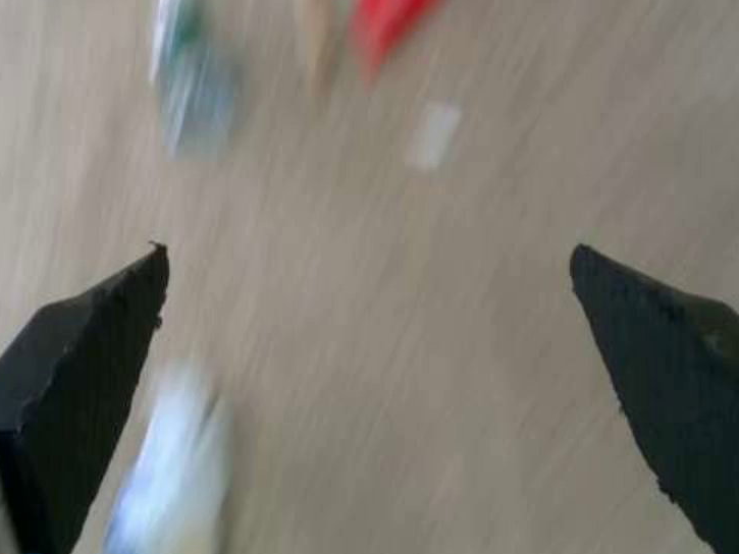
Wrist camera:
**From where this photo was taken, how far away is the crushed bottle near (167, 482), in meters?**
Close to 0.281 m.

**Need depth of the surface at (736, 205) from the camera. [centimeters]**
The camera is 24.2 cm from the surface at (736, 205).

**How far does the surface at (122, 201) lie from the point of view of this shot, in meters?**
The surface at (122, 201) sits about 0.436 m away.

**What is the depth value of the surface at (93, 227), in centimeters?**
Estimated at 44.6 cm.

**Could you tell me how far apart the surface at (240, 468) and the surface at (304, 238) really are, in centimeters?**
roughly 12.3 cm

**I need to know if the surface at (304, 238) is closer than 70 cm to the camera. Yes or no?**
yes

